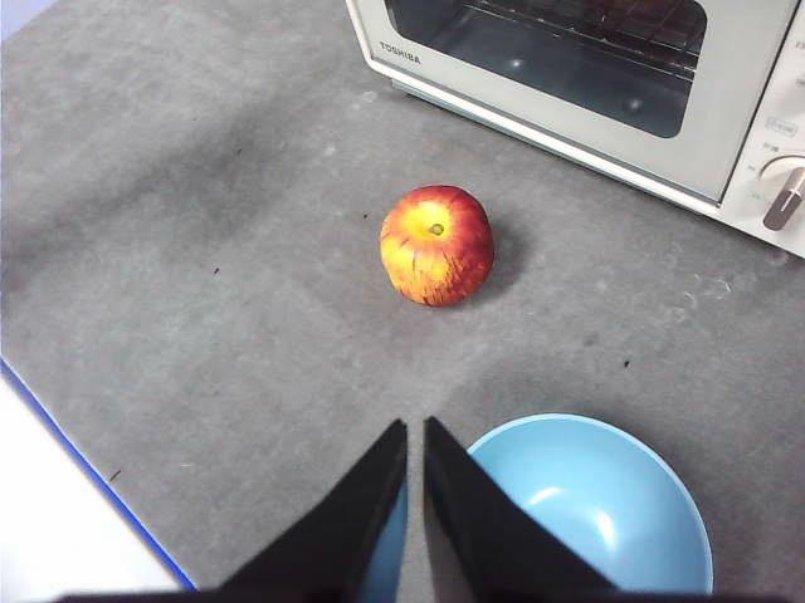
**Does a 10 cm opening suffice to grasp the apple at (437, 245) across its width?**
yes

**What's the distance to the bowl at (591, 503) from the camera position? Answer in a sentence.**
The bowl at (591, 503) sits about 30.4 cm away.

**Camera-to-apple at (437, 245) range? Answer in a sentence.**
It's roughly 33.7 cm from the lens.

